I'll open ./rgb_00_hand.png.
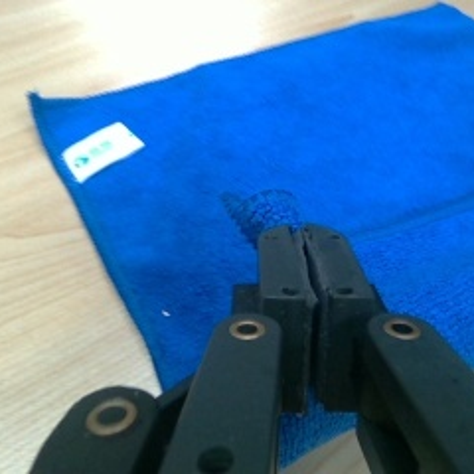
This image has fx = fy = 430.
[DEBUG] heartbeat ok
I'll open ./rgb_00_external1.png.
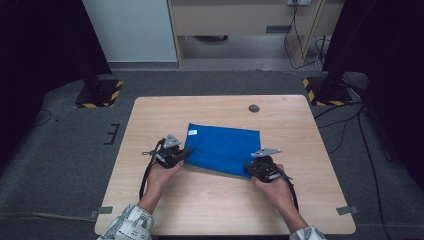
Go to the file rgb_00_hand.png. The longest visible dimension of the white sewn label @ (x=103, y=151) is 3.5 cm.
